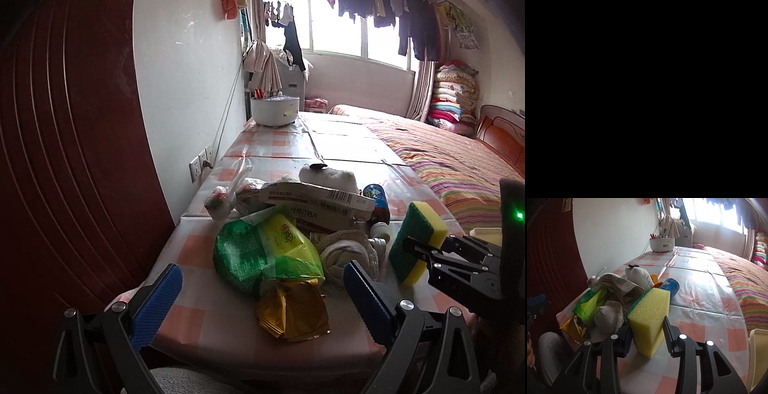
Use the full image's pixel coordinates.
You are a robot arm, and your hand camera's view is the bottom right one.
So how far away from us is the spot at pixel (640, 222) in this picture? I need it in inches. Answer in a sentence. That's 33.0 inches.
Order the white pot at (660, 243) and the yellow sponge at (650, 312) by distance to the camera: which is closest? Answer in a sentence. Pretty sure it's the yellow sponge.
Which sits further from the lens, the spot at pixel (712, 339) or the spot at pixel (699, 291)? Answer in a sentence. The more distant is the spot at pixel (699, 291).
